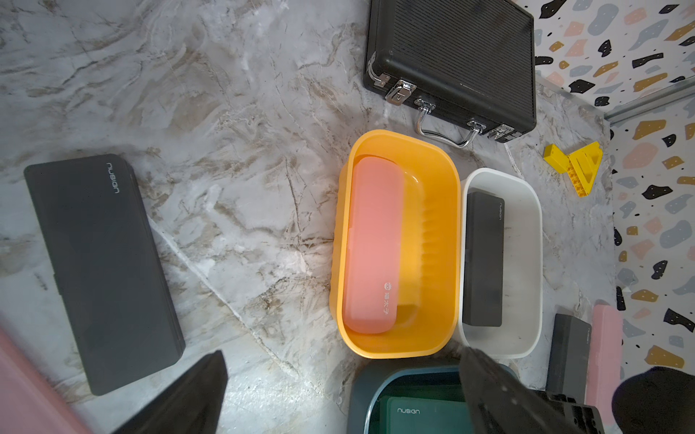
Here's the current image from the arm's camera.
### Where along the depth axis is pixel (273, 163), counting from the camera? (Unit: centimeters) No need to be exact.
30 cm

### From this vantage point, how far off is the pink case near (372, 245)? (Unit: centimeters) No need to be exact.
32 cm

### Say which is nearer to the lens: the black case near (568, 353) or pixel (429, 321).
pixel (429, 321)

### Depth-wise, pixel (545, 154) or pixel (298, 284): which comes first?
pixel (298, 284)

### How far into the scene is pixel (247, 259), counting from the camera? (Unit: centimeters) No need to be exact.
28 cm

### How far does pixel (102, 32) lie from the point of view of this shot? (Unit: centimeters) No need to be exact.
25 cm

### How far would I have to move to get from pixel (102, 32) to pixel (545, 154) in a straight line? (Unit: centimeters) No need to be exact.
72 cm

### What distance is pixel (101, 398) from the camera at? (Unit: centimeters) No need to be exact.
23 cm

